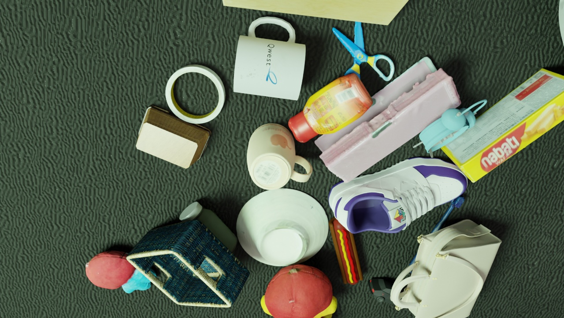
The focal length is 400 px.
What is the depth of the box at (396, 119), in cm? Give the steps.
Edges: (325, 165), (449, 75)
Actual size ≈ 25.4 cm
Size in pixels = √((449 − 325)² + (165 − 75)²) = 153 px
Distance from the camera = focal length × actual size / size in pixels = 400 × 25.4 / 153 = 66.4 cm
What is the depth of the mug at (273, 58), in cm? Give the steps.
Edges: (269, 16), (269, 96)
Actual size ≈ 12.1 cm
Size in pixels = 96 − 16 = 80 px
Distance from the camera = focal length × actual size / size in pixels = 400 × 12.1 / 80 = 60.5 cm
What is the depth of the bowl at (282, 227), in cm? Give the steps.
Edges: (236, 227), (328, 227)
Actual size ≈ 17.1 cm
Size in pixels = 328 − 236 = 92 px
Distance from the camera = focal length × actual size / size in pixels = 400 × 17.1 / 92 = 74.3 cm
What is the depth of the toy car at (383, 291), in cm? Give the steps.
Edges: (368, 281), (394, 281)
Actual size ≈ 5.1 cm
Size in pixels = 394 − 368 = 26 px
Distance from the camera = focal length × actual size / size in pixels = 400 × 5.1 / 26 = 78.5 cm
